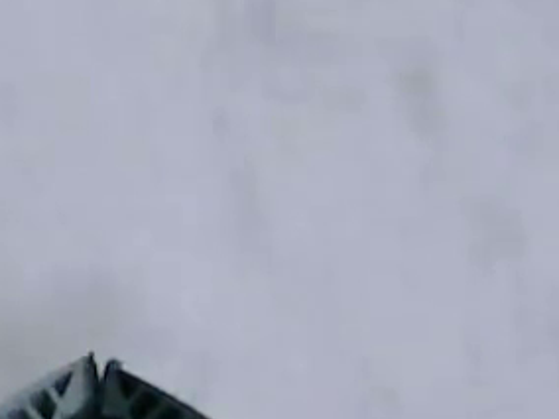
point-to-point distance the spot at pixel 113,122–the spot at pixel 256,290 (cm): 3.7
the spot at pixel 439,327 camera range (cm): 14.3
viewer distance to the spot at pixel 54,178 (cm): 14.5
